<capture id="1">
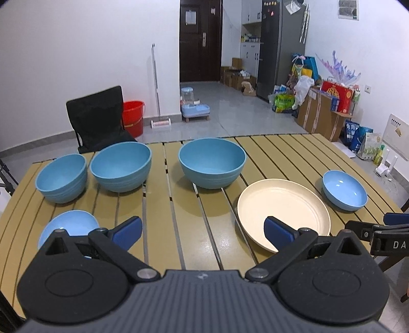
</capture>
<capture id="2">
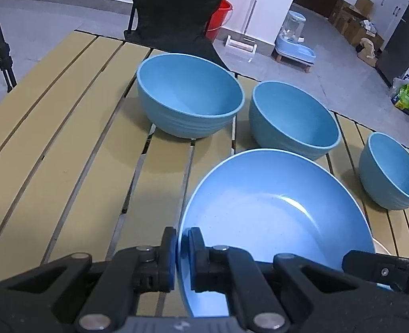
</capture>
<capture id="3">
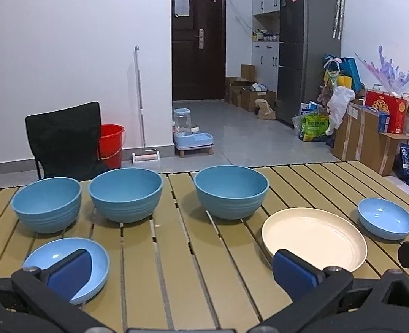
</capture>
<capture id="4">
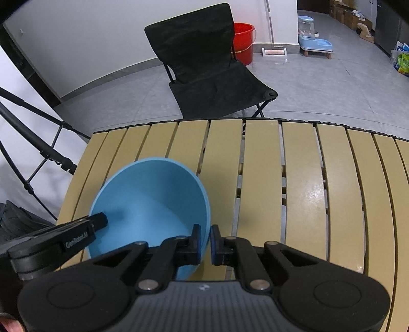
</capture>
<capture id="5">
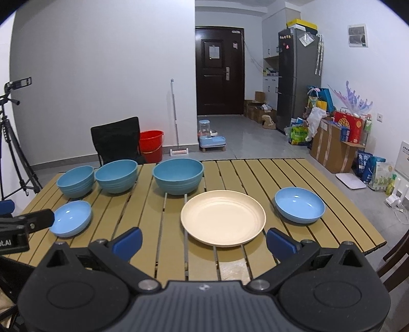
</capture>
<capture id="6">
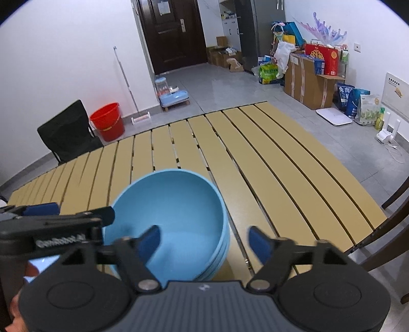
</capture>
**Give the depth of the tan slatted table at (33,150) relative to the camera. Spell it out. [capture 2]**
Three hundred twenty-five millimetres.

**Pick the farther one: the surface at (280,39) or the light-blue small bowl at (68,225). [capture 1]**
The surface at (280,39).

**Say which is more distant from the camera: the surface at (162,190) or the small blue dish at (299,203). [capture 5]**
The surface at (162,190).

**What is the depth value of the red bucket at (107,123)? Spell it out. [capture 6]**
One thousand four hundred seventy-seven millimetres.

